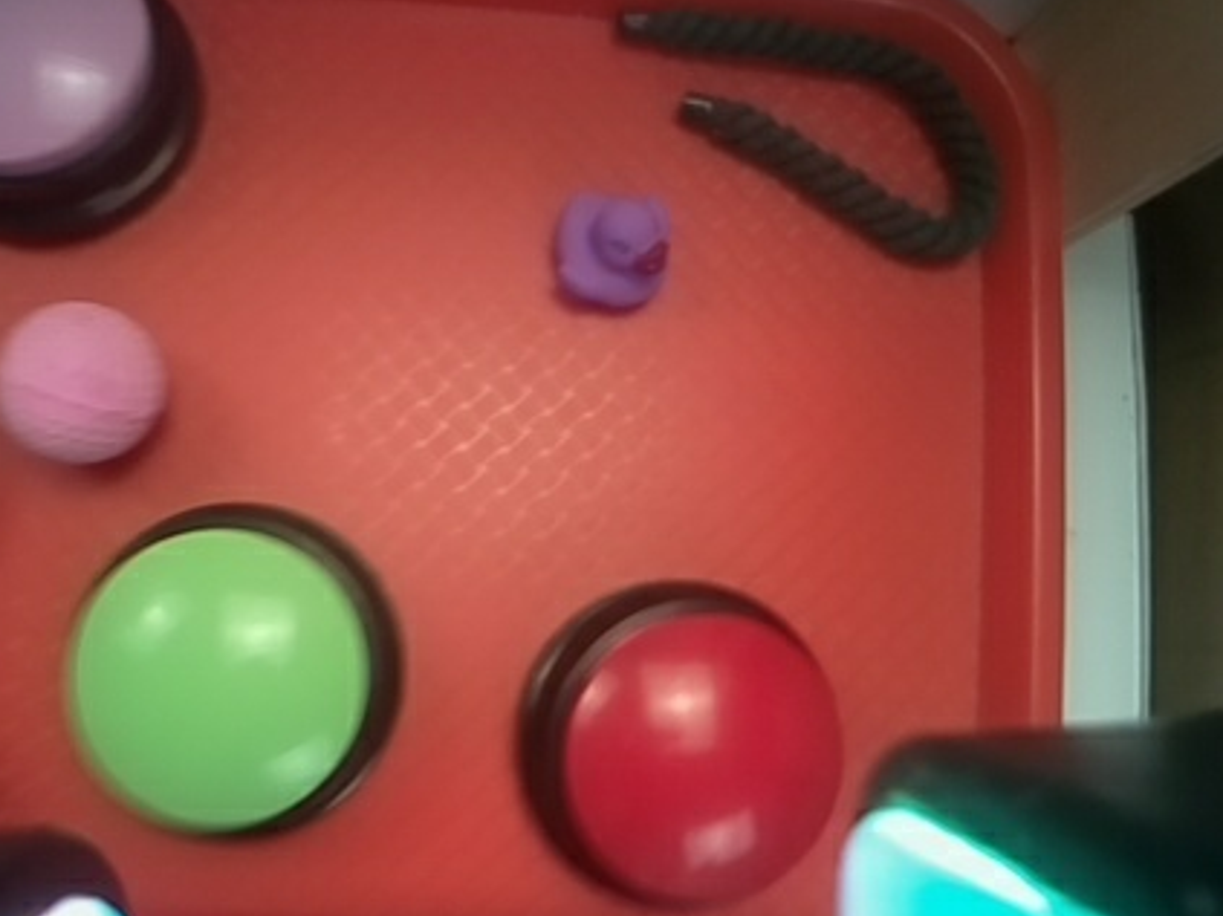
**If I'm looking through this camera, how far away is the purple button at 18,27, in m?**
It's about 0.241 metres away.

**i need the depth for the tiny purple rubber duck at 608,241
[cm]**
25.6 centimetres.

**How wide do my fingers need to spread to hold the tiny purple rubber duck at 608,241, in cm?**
Around 3.0 centimetres, I'd say.

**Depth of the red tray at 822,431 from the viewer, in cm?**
Maybe 27.9 centimetres.

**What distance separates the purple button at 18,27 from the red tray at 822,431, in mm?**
About 247 millimetres.

